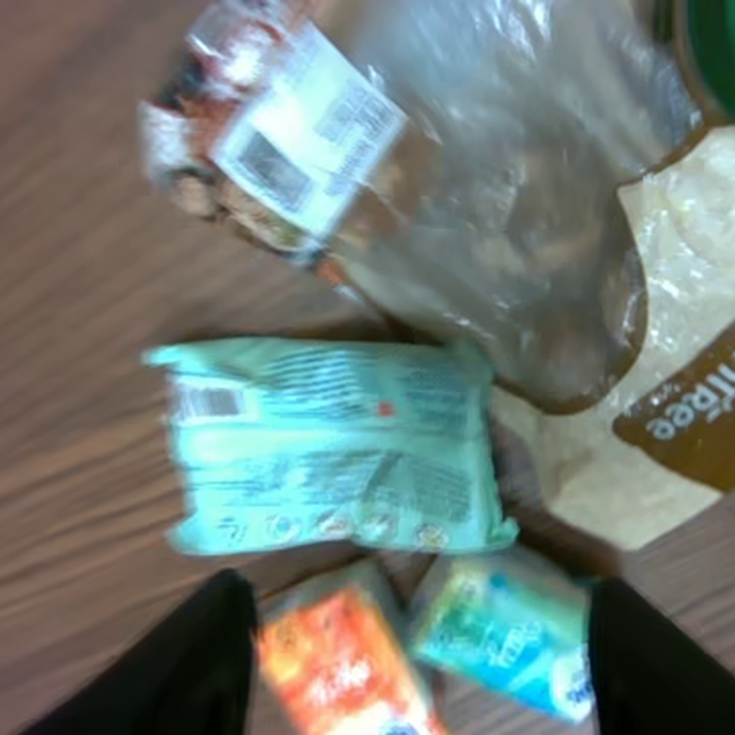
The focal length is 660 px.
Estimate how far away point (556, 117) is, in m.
0.17
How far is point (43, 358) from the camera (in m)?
0.24
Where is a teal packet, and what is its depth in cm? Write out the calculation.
Position in the image: (331, 450)
Opposite edges: (171, 446), (489, 443)
Size in the image = sqrt((489 - 171)**2 + (446 - 443)**2) = 318 px
Actual size ~ 11.0 cm
Distance from the camera = focal length * actual size / size in the image = 660 * 11.0 / 318 = 22.8 cm
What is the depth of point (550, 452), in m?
0.22
